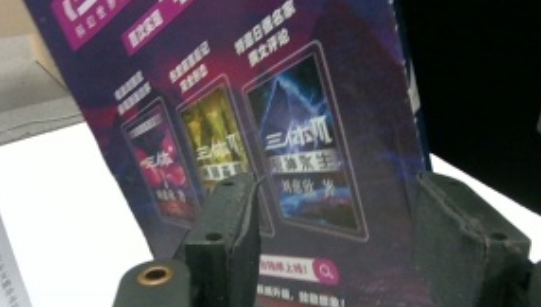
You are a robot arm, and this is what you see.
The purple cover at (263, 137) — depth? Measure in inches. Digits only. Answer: 6.5
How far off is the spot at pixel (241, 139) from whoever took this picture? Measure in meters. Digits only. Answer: 0.175
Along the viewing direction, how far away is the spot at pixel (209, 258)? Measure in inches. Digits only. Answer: 2.9
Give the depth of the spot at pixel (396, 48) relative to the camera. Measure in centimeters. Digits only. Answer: 12.0
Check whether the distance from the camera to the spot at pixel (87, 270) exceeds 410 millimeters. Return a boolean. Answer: False
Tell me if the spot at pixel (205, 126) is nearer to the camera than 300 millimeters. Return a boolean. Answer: True
